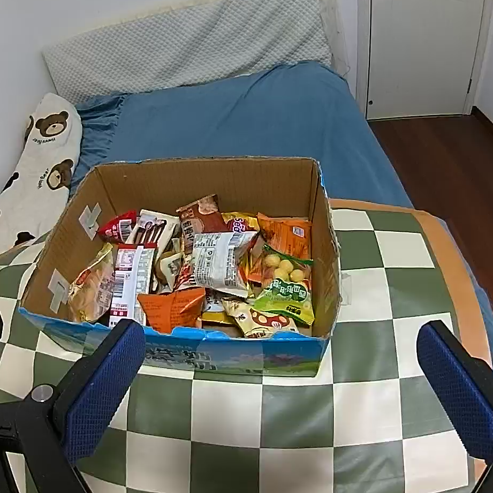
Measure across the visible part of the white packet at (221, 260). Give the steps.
Physical span ≈ 6.7 cm
Edge pixels: (216, 290), (226, 232)
Span in pixels = √((226 − 216)² + (290 − 232)²) = 59 px
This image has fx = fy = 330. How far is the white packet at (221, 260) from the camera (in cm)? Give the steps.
Distance from the camera = focal length × physical span ÷ span in pixels = 330 × 6.7 ÷ 59 = 37.5 cm
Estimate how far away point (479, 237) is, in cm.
136.3
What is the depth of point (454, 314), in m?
0.36
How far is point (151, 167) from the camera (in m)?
0.43
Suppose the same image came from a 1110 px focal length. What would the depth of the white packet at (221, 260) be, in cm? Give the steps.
Distance from the camera = focal length × physical span ÷ span in pixels = 1110 × 6.7 ÷ 59 = 126.1 cm
